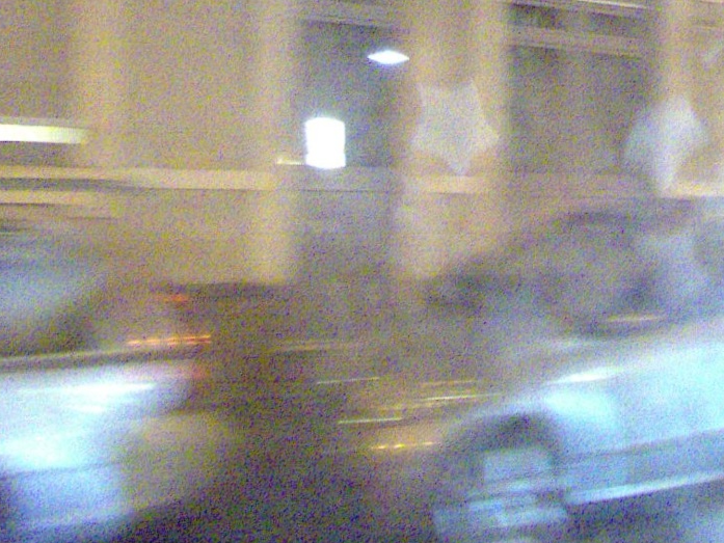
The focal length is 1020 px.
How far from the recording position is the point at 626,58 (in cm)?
1004

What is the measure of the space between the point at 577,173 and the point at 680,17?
74.9 inches

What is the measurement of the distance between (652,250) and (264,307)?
14.6 ft

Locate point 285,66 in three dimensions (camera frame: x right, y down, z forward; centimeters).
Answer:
(-63, -170, 911)

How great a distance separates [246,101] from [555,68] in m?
3.13

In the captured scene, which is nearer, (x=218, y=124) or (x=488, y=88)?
(x=218, y=124)

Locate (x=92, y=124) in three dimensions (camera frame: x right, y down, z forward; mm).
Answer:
(-1966, -1090, 8371)

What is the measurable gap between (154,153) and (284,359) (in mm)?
1893

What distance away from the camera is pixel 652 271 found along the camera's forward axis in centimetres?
572

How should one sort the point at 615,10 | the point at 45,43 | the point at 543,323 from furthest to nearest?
1. the point at 615,10
2. the point at 45,43
3. the point at 543,323

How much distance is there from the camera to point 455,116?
9.22m

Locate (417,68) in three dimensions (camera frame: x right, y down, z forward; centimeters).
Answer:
(49, -172, 908)

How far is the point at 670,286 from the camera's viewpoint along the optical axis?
495cm

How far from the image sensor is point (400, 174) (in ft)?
30.3

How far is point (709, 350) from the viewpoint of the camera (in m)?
4.82

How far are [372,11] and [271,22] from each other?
3.25ft

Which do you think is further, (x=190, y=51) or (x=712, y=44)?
(x=712, y=44)

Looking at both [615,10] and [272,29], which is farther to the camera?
[615,10]

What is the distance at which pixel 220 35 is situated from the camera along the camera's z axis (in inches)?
339

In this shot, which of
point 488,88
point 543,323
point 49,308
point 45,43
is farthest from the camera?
point 488,88

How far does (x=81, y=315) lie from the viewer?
4362 mm

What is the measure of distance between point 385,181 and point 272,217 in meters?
1.13

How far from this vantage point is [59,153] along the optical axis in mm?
8533
